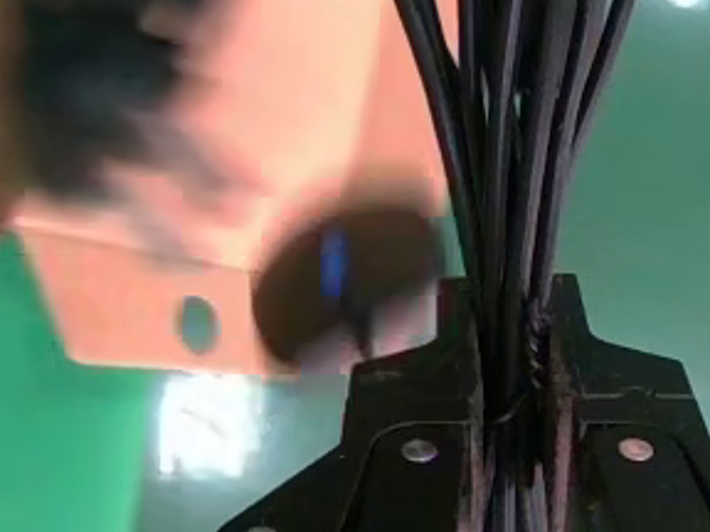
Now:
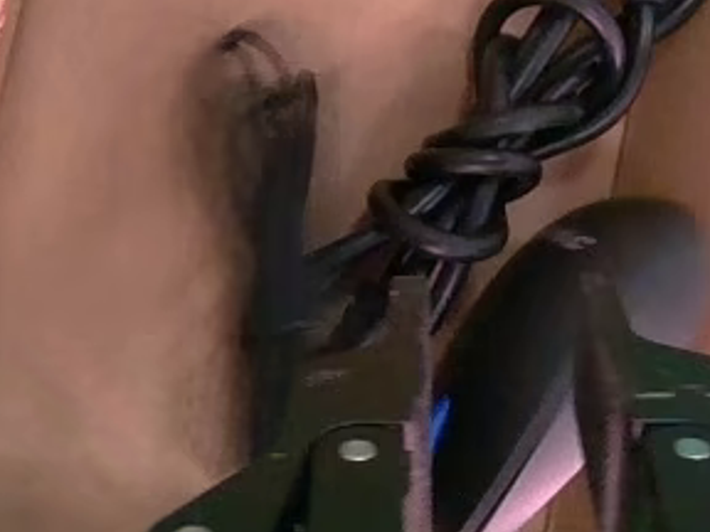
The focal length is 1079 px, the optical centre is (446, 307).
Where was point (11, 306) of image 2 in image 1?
out of view
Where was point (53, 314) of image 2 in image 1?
out of view
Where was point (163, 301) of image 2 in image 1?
out of view
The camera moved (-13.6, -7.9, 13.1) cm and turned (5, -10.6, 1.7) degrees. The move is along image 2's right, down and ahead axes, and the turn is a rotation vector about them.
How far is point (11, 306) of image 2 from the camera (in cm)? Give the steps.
In image 1: out of view, so can't triangulate
Estimated depth ≈ 24.9 cm
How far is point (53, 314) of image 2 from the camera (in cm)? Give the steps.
In image 1: out of view, so can't triangulate
Estimated depth ≈ 25.3 cm
